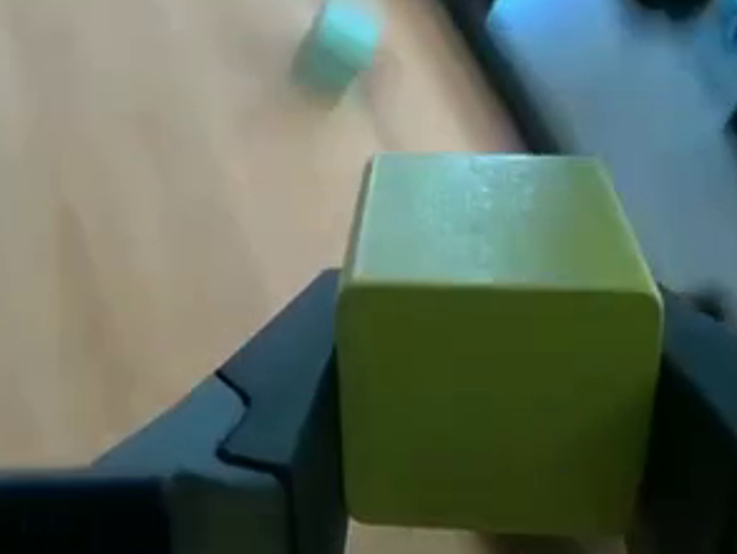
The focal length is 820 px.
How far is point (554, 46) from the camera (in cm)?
251.1
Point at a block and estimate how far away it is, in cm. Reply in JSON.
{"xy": [499, 336], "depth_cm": 7.7}
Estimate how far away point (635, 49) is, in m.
2.830
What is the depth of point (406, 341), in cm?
7.8
